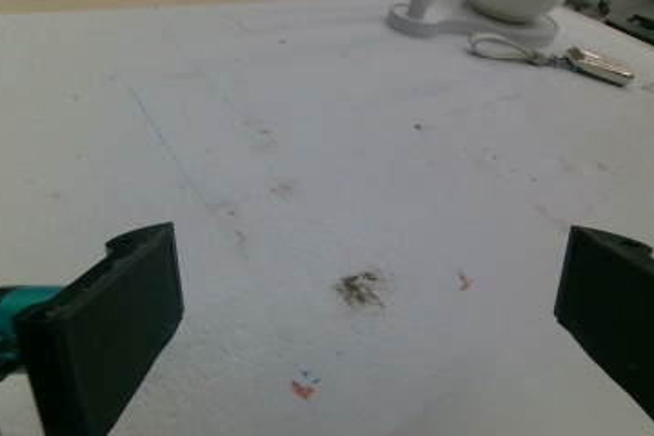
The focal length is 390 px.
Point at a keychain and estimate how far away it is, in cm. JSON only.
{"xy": [582, 60], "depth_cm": 42.2}
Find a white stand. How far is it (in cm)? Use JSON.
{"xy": [429, 26], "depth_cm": 41.9}
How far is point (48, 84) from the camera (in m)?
0.253
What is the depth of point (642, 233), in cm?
25.1
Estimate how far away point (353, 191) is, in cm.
23.0
